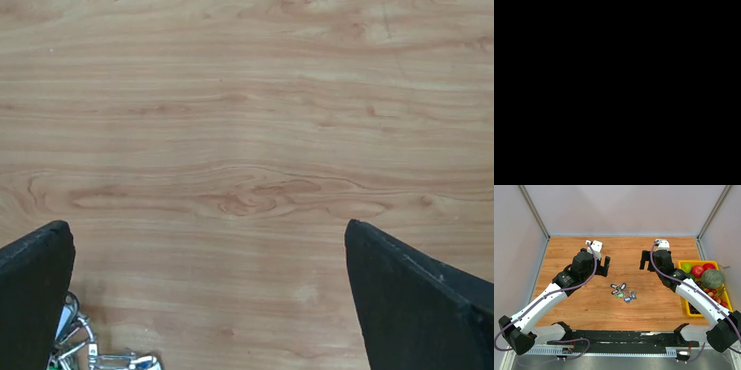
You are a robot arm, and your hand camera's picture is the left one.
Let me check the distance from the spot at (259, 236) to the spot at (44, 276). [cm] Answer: 25.8 cm
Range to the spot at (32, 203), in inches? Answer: 15.2 in
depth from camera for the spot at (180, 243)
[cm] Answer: 37.2 cm
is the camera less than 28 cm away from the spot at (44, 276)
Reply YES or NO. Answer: YES
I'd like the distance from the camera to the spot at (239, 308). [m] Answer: 0.359 m
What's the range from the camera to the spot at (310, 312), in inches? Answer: 14.0 in
